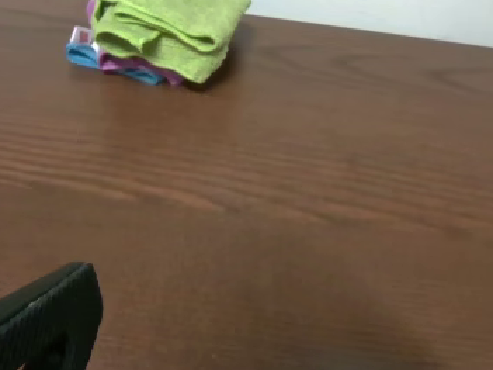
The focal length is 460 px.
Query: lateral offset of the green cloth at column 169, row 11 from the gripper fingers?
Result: My estimate is 12.3 centimetres to the left.
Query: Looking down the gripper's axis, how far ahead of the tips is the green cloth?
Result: 34.3 centimetres more.
